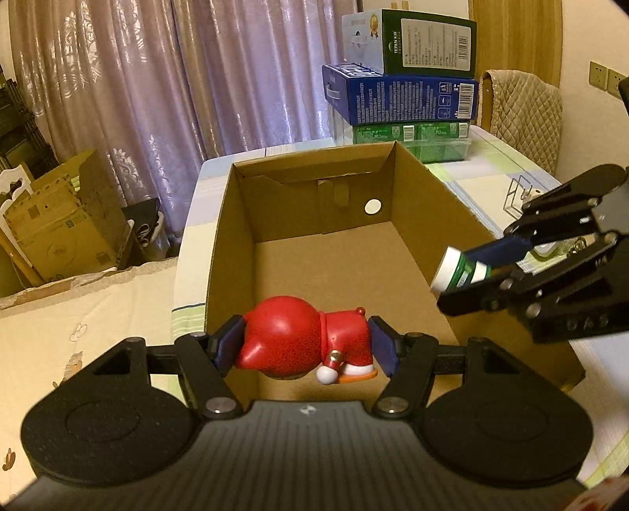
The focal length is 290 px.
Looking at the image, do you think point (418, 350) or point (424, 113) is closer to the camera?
point (418, 350)

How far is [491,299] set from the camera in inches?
5.21

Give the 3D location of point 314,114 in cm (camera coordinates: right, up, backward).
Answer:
(3.6, 70.1, -142.6)

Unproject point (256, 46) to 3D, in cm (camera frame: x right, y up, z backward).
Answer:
(-24.7, 96.8, -114.7)

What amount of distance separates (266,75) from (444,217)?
132.8 centimetres

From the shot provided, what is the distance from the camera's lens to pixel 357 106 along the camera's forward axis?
1.521 ft

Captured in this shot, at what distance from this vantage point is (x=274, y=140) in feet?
4.87

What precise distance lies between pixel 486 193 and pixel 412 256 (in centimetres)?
25.0

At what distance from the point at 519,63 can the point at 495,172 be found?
504 millimetres

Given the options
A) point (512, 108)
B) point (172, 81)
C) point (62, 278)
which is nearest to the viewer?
point (512, 108)

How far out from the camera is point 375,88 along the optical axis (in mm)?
444

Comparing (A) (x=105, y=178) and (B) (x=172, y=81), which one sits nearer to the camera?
(A) (x=105, y=178)

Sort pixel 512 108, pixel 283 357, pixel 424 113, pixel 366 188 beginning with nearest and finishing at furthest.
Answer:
pixel 283 357 → pixel 366 188 → pixel 424 113 → pixel 512 108

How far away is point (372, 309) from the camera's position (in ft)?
1.03

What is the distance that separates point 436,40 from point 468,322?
18.53 inches

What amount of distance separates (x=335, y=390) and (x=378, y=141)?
437 millimetres

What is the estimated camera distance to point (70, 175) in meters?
0.71

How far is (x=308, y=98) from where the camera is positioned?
4.462 feet

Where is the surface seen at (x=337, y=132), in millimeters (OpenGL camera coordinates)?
(66, 263, -623)

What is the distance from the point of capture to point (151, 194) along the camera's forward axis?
1.53 metres

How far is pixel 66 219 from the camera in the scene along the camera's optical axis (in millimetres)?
748

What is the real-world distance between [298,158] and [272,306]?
24.9cm

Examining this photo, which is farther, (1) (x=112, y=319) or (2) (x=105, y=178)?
(2) (x=105, y=178)
